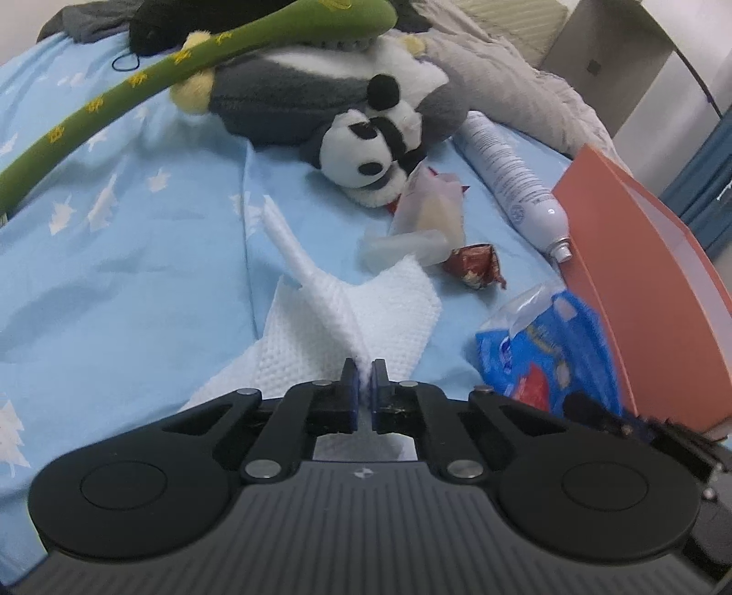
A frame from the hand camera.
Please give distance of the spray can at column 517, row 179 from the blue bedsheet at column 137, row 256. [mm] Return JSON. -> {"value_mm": 356}
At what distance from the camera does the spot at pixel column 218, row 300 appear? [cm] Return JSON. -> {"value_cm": 18}
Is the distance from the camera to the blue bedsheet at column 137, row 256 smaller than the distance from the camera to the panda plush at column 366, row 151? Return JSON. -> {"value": true}
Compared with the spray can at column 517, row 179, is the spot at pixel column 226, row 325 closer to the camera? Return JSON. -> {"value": true}
